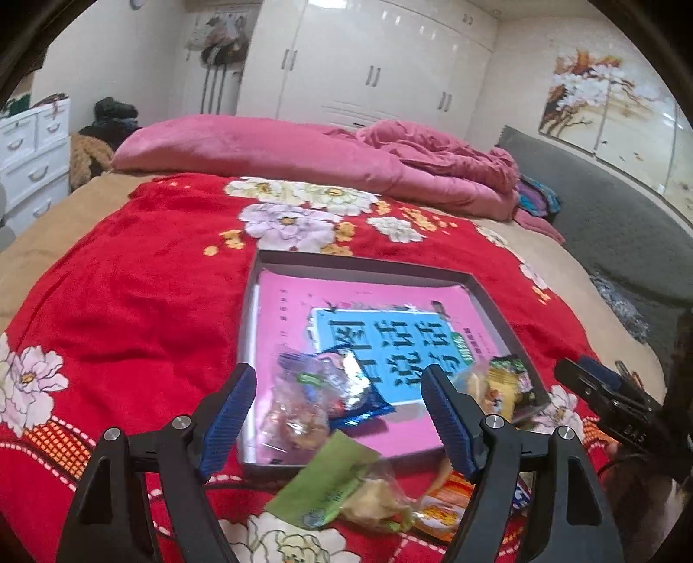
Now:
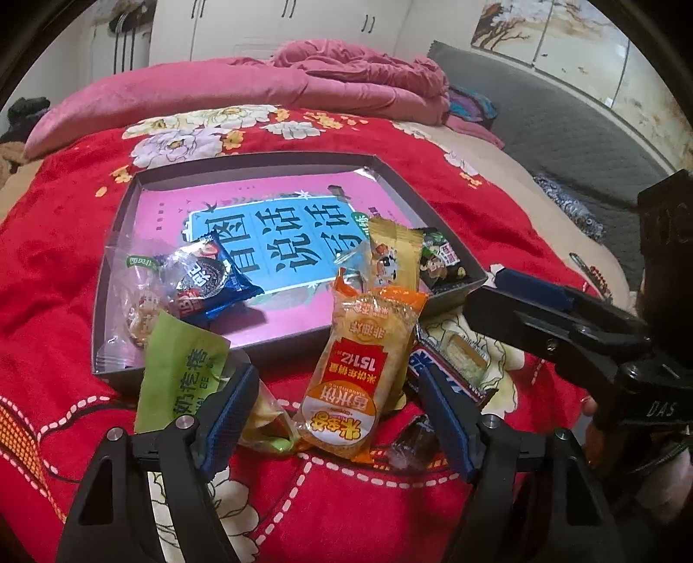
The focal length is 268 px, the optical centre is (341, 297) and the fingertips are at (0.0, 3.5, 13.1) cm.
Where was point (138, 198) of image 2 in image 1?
[258, 276]
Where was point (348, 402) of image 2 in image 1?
[454, 500]
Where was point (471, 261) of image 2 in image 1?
[540, 387]
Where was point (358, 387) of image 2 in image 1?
[464, 491]
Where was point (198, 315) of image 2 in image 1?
[337, 420]
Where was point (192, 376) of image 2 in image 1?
[347, 478]
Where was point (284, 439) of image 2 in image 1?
[395, 522]
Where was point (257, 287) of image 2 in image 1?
[389, 405]
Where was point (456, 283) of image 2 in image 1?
[526, 406]
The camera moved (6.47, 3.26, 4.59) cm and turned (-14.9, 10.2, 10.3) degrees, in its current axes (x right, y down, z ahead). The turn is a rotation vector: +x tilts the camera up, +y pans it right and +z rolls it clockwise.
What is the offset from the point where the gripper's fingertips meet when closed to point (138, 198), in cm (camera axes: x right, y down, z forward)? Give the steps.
Same point in image 1: (258, 276)
Lens distortion: too large to triangulate
Depth ≈ 20.6 cm
Right of the camera ≈ -21.2 cm
Down from the camera ≈ -10.4 cm
From the fingertips = (right, down, depth) − fingertips = (-21.2, -10.4, 20.6) − (0.0, 3.5, 13.1) = (-21.2, -13.9, 7.5) cm
If I closed now, would that point be between the fingertips? no
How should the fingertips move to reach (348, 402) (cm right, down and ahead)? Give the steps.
Same point in image 1: (454, 500)
Lens distortion: too large to triangulate
Depth ≈ 12.2 cm
Right of the camera ≈ 0.4 cm
Down from the camera ≈ 5.1 cm
From the fingertips = (right, down, depth) − fingertips = (0.4, 5.1, 12.2) − (0.0, 3.5, 13.1) = (0.4, 1.6, -0.9) cm
If I closed now, would that point be between the fingertips? maybe
